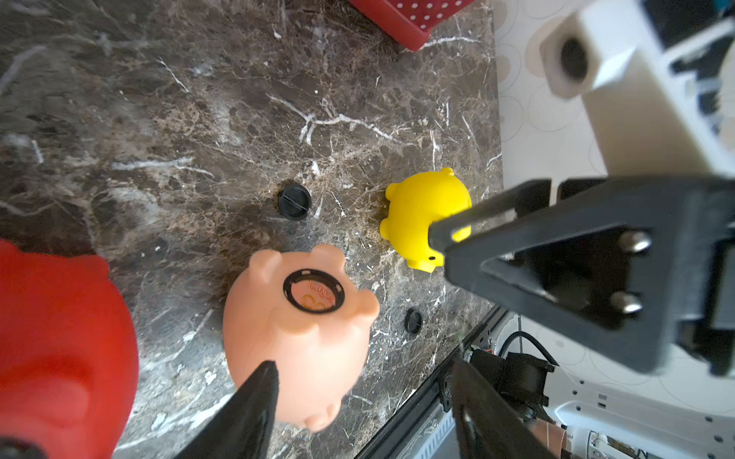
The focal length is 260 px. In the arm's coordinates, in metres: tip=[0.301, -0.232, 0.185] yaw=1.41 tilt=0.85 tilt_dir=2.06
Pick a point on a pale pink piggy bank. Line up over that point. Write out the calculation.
Pale pink piggy bank: at (299, 318)
Spot straight below the gripper: (280, 322)
Offset right in the picture ≈ 0.011 m
Offset up in the picture ≈ 0.000 m
Picture right, in the arm's axes = (cos(yaw), sin(yaw)) = (cos(1.41), sin(1.41)) = (0.160, 0.987)
Picture up, in the arm's axes = (-sin(yaw), cos(yaw)) = (-0.987, 0.160)
Move = offset right · picture right + offset up · picture up = 0.011 · (0.160, 0.987) + 0.000 · (-0.987, 0.160) = (0.002, 0.011) m
New position = tip + move = (0.301, -0.232) + (0.002, 0.011) = (0.303, -0.221) m
Length of the move = √(0.002² + 0.011²) = 0.011 m
Lined up before the move (within 0.02 m)? 0.011 < 0.02, so yes
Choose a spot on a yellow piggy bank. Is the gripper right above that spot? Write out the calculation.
Yellow piggy bank: at (430, 196)
Spot straight below the gripper: (280, 322)
Offset right in the picture ≈ 0.188 m
Offset up in the picture ≈ 0.085 m
Picture right, in the arm's axes = (cos(yaw), sin(yaw)) = (cos(1.41), sin(1.41)) = (0.160, 0.987)
Picture up, in the arm's axes = (-sin(yaw), cos(yaw)) = (-0.987, 0.160)
Move = offset right · picture right + offset up · picture up = 0.188 · (0.160, 0.987) + 0.085 · (-0.987, 0.160) = (-0.054, 0.199) m
New position = tip + move = (0.301, -0.232) + (-0.054, 0.199) = (0.247, -0.033) m
Length of the move = √((-0.054)² + 0.199²) = 0.206 m
Lined up (within 0.02 m)? 0.206 ≥ 0.02, so no
